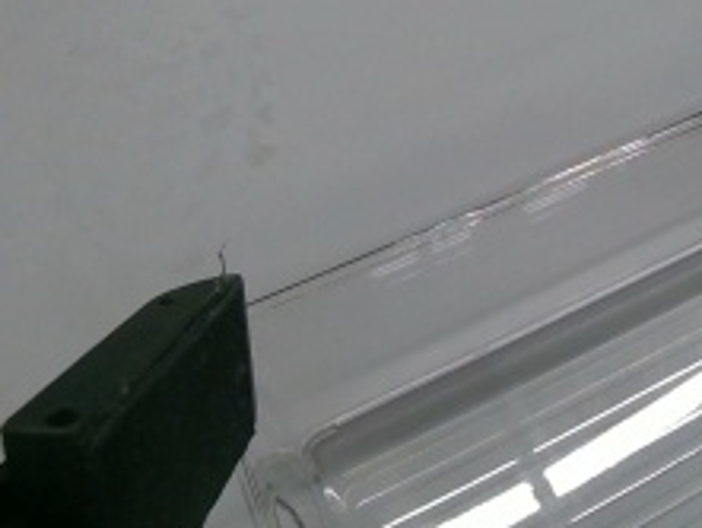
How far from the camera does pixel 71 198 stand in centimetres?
29.8

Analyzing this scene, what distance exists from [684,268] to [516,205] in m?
0.066

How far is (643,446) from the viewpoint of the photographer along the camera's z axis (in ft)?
0.654

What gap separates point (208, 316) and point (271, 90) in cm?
24.0

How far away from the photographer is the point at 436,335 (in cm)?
23.4

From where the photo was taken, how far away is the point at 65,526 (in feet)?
0.225

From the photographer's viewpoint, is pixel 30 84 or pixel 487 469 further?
pixel 30 84

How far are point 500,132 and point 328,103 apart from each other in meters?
0.075

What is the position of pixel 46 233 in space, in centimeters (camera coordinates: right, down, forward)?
(-11.6, -1.2, 29.0)

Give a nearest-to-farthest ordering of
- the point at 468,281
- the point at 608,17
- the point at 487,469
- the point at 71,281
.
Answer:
1. the point at 487,469
2. the point at 468,281
3. the point at 71,281
4. the point at 608,17

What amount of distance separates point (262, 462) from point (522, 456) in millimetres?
81

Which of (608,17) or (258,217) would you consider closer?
(258,217)

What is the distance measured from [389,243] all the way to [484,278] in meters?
0.039

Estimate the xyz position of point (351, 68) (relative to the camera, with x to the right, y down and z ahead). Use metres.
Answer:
(0.001, -0.087, 0.312)

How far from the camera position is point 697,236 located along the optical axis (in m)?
0.234

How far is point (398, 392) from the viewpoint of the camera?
22.6cm

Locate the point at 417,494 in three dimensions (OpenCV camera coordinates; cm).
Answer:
(2.1, 7.0, 20.7)

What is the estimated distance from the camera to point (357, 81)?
307 mm

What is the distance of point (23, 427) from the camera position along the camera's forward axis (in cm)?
6.8

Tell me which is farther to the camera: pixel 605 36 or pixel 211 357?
pixel 605 36

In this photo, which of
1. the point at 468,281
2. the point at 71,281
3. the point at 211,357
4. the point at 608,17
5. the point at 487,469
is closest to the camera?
the point at 211,357

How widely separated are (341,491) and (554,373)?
0.076 meters

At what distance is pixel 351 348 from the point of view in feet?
0.780
